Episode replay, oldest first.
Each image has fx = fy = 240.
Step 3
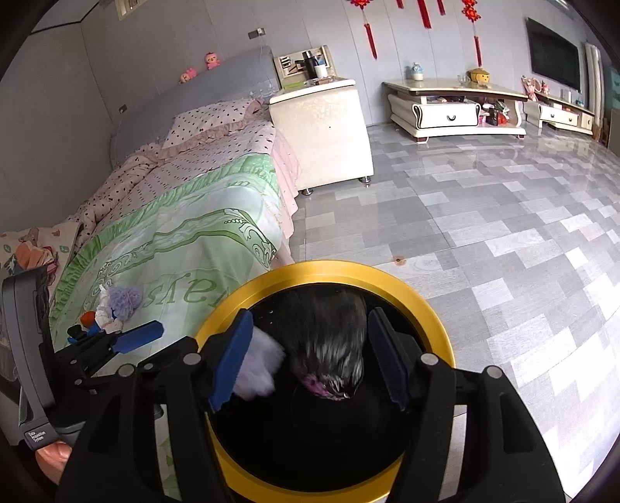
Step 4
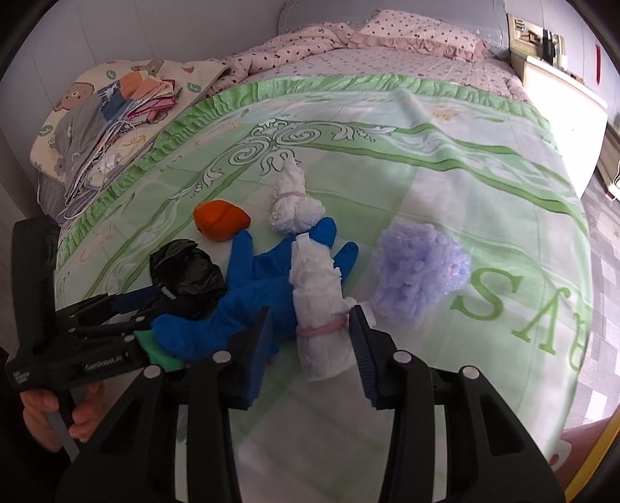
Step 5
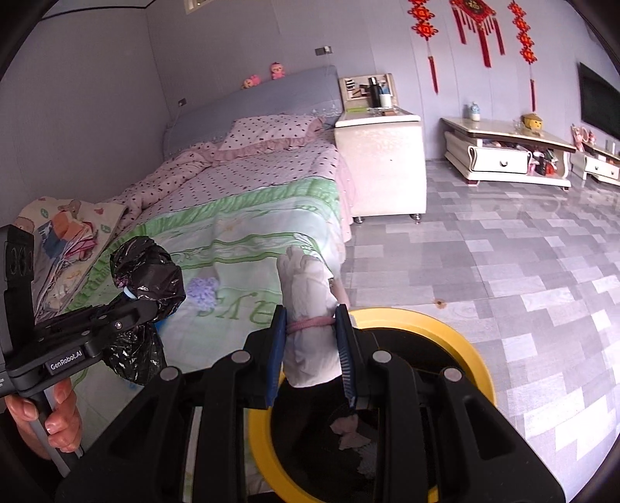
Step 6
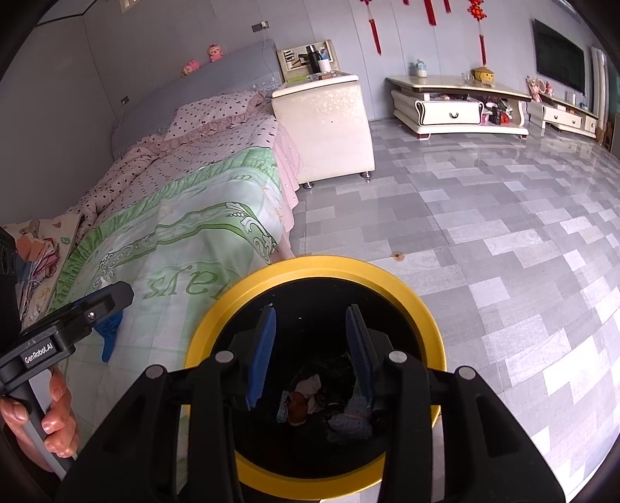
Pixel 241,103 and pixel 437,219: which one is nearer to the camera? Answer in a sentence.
It looks like pixel 437,219 is nearer.
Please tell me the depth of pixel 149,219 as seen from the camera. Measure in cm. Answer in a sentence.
It's 64.6 centimeters away.
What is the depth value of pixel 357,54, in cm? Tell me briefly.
About 159.1 centimeters.
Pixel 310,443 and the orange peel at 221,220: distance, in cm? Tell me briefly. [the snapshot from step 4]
Close to 19.9 centimeters.
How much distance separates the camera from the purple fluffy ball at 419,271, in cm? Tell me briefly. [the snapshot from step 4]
Estimated at 10.9 centimeters.
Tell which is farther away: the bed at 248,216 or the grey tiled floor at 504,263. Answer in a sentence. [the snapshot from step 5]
The grey tiled floor lies farther out.
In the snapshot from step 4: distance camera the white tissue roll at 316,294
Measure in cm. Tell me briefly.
Roughly 11.8 centimeters from the viewpoint.
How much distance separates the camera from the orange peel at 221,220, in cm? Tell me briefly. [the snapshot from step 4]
21.7 centimeters or so.
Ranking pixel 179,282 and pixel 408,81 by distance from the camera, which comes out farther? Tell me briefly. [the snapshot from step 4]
Pixel 408,81, by depth.
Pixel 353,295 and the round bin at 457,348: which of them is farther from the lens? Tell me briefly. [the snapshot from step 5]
Probably pixel 353,295.
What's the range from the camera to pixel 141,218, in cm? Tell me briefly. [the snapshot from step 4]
Approximately 31.2 centimeters.
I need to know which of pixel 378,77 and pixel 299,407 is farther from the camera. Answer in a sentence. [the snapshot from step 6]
Pixel 378,77 is farther.
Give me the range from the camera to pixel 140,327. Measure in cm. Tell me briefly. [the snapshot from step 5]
Around 14.7 centimeters.
